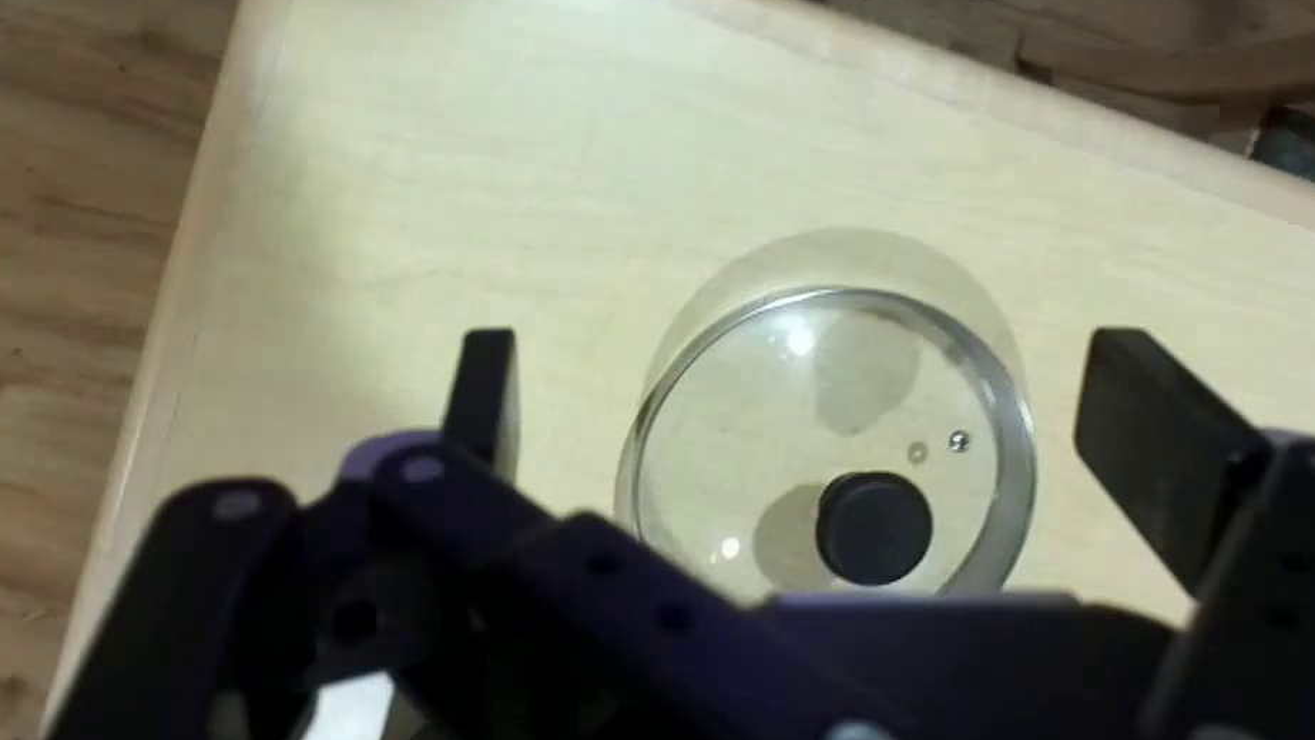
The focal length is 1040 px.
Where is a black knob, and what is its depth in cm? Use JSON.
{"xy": [872, 528], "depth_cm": 47.0}
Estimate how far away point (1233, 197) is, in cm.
55.4
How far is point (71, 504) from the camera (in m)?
1.29
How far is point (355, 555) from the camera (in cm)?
11.1
